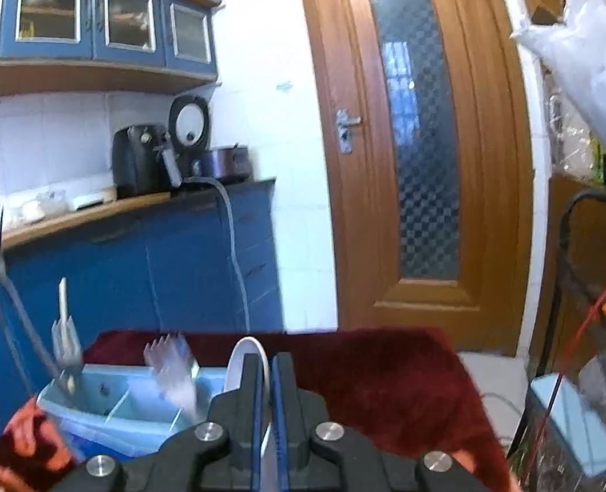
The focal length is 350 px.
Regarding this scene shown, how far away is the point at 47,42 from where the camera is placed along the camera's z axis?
0.742m

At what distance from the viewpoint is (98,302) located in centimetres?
79.6

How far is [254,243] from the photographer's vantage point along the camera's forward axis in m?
1.501

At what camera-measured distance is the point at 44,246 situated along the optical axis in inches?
25.69

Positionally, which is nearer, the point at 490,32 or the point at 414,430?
the point at 414,430

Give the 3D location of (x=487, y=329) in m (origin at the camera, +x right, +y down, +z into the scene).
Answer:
(0.809, 0.343, 1.345)

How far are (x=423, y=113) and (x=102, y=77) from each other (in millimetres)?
1251

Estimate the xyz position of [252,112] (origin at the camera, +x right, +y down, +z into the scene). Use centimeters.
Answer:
(-22.6, -63.1, 155.6)

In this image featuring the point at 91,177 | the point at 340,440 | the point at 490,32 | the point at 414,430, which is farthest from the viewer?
the point at 91,177

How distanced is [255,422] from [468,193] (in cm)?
138.6

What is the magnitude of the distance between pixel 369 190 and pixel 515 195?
608 mm

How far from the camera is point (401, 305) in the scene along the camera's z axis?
147.7 centimetres

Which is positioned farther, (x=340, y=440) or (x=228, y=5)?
(x=228, y=5)

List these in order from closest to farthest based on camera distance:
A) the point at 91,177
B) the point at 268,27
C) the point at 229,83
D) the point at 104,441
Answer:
the point at 104,441
the point at 91,177
the point at 268,27
the point at 229,83

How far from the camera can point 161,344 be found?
0.234m

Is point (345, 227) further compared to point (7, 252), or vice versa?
point (345, 227)

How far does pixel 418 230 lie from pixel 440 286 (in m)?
0.258

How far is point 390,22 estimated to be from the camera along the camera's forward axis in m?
1.193

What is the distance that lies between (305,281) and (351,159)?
623mm

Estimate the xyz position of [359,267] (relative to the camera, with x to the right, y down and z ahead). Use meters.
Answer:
(0.245, 0.091, 1.518)

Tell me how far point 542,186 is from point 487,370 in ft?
2.539

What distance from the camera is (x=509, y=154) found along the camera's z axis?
115.9 cm

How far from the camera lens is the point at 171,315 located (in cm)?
105.3
